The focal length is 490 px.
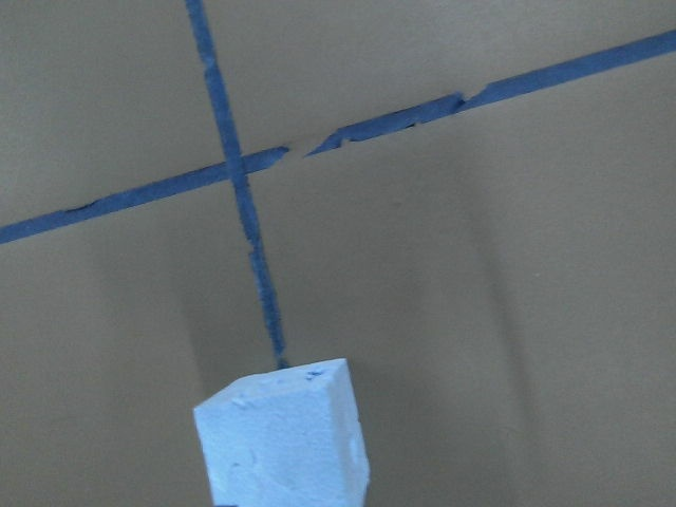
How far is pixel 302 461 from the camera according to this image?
0.646 ft

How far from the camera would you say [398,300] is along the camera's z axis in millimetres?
256

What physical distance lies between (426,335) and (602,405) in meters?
0.091

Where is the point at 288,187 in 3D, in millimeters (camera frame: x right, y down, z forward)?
(-27, -35, 266)

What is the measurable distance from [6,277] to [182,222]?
11.9 cm

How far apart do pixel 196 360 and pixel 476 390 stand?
15.2 cm

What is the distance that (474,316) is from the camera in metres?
0.249

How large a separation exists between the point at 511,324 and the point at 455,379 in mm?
40

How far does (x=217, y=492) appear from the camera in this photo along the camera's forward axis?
0.203m

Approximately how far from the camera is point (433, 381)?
0.252 meters

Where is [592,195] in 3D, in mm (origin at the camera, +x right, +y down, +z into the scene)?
(124, -28, 241)

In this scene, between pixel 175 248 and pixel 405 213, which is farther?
pixel 175 248

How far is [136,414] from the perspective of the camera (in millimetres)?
280

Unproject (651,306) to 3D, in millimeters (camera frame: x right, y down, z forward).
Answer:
(151, 27, 236)

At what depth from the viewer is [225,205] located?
0.272 meters

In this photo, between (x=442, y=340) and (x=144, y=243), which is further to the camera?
(x=144, y=243)

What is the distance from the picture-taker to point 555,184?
0.799ft

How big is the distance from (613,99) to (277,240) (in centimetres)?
18.4

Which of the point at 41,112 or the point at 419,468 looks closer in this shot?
the point at 419,468

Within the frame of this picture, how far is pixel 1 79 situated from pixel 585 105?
33.5cm

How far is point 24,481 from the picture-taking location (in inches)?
11.48
